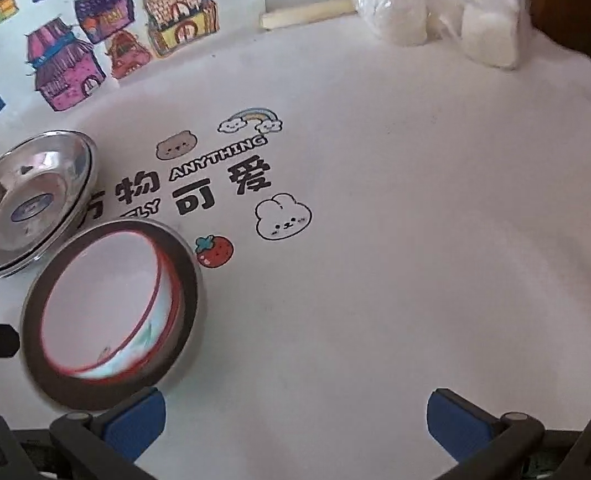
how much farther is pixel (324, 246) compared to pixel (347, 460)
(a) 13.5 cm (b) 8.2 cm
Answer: b
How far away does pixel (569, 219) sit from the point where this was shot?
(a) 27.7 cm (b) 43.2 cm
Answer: a
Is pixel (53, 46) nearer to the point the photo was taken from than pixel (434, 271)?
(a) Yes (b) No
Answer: b
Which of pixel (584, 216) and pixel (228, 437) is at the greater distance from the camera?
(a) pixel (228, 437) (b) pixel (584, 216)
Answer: b
